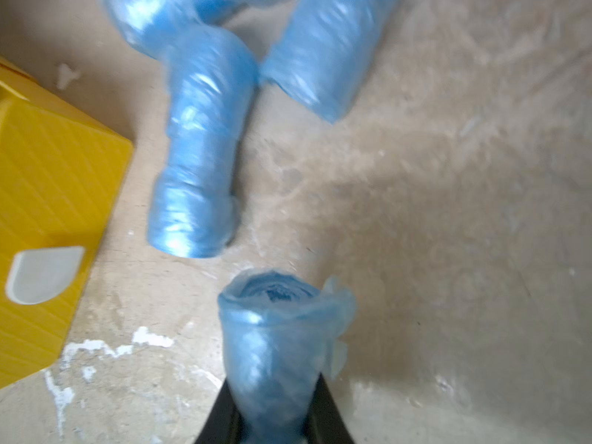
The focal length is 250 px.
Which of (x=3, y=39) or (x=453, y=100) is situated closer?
(x=453, y=100)

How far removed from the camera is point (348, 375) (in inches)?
4.94

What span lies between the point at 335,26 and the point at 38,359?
27.7cm

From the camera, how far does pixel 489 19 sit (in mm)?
114

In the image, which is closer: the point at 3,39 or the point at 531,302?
the point at 531,302

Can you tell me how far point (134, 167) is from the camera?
0.545 ft

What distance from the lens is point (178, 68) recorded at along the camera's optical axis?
4.50 inches

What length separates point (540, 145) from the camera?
0.109 metres

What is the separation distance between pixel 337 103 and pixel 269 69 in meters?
0.032

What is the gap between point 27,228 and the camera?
0.126 m

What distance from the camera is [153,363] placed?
0.158m

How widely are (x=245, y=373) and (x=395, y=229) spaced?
89mm

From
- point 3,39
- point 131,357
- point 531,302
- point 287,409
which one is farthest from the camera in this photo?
point 3,39

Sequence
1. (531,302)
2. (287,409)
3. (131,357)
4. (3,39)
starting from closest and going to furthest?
(287,409)
(531,302)
(131,357)
(3,39)

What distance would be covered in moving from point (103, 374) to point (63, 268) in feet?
0.266

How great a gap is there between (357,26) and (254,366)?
0.116 m

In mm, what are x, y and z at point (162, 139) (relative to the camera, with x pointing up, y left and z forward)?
(52, 90, 159)

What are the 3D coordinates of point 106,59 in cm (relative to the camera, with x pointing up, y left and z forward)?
(11.7, 14.6, 17.6)

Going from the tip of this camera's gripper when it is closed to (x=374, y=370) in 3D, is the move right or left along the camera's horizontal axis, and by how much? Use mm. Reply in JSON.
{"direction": "right", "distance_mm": 46}

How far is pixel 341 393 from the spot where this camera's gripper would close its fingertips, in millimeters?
52

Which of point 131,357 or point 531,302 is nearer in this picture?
point 531,302

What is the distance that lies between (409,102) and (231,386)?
12.9 cm

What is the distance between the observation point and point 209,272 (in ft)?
0.486

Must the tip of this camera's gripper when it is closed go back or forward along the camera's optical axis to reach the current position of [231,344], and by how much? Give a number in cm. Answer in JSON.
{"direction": "back", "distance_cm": 2.8}

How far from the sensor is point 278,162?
138 mm

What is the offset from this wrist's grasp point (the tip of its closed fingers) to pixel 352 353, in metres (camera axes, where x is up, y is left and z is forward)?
(-0.010, -0.036, 0.030)

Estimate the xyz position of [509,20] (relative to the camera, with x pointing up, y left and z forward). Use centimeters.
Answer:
(7.8, -8.7, 11.2)
